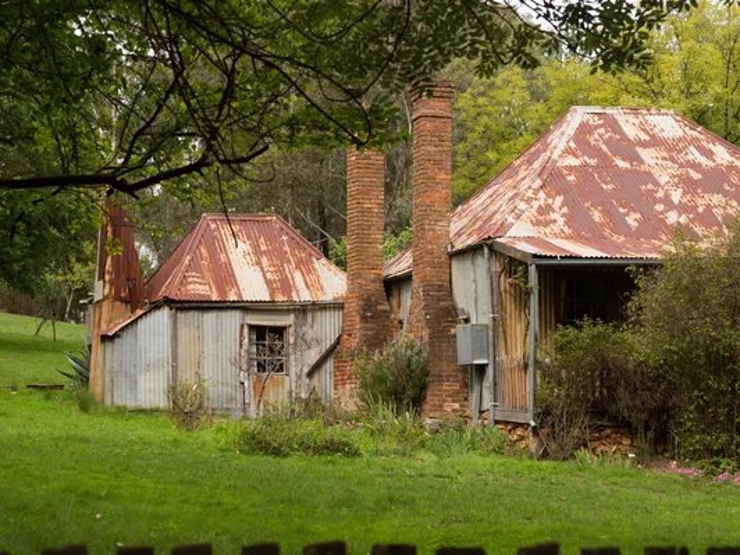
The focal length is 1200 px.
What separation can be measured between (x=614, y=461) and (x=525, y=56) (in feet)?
29.6

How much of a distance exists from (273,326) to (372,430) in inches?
262

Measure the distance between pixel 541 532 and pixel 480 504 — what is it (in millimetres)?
1859

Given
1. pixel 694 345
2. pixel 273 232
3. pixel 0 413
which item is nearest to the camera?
pixel 694 345

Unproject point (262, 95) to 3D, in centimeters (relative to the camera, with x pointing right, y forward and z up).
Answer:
(-99, 1107, 168)

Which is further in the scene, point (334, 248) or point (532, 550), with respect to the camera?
point (334, 248)

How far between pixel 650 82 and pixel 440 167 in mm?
14471

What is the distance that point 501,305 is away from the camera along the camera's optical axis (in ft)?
63.6

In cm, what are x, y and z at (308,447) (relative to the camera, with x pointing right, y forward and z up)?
(-87, 1689, -238)

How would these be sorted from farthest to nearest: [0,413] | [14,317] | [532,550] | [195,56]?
[14,317], [0,413], [195,56], [532,550]

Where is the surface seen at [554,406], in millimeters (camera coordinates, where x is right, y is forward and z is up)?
(2697, 17589, -1893)

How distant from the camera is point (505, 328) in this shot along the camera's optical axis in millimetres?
19339

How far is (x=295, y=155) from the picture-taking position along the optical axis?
44.5 meters

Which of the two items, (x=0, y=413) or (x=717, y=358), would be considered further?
(x=0, y=413)

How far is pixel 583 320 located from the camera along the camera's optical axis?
18.3 meters

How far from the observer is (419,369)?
68.1ft

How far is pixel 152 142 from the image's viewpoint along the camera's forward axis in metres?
10.8

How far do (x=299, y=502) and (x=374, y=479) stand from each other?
2198mm

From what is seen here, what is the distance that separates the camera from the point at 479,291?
789 inches

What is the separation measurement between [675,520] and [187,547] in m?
8.83

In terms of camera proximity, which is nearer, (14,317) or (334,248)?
(334,248)

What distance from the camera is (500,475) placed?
50.7 ft

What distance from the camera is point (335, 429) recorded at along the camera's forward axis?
18.0 meters
